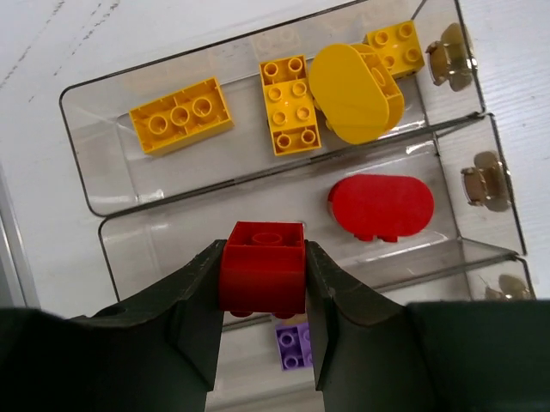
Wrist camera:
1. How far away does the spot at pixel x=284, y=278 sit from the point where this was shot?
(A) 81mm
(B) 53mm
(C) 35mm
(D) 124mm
(D) 124mm
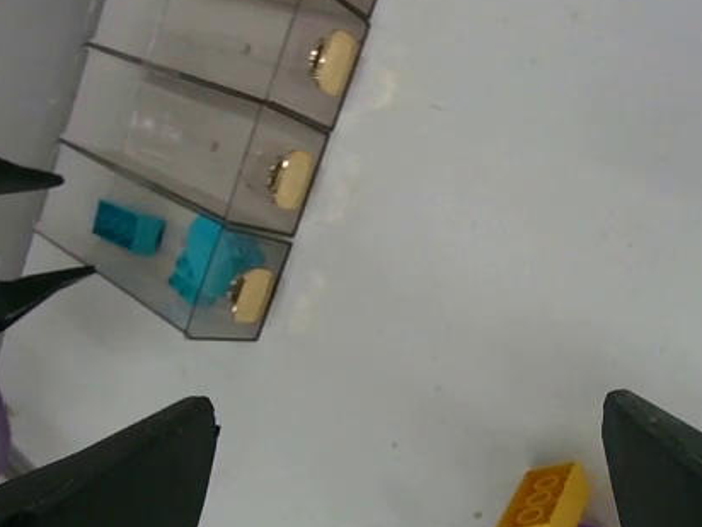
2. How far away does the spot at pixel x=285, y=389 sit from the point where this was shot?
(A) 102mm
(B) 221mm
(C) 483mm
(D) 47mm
(C) 483mm
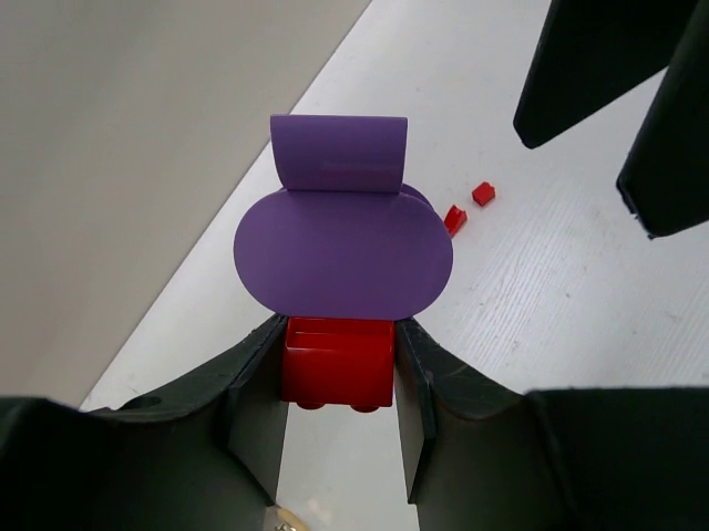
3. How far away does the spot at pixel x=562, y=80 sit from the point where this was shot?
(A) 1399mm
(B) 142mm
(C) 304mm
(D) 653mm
(B) 142mm
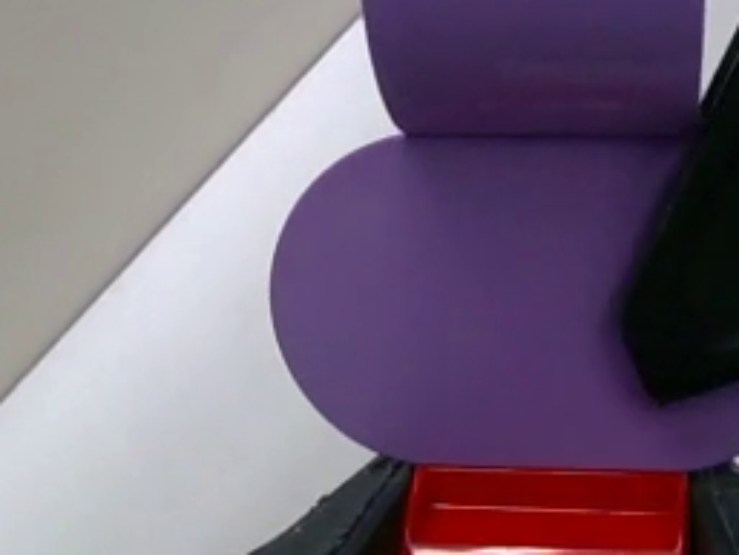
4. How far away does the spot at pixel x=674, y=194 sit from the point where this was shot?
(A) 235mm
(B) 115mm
(B) 115mm
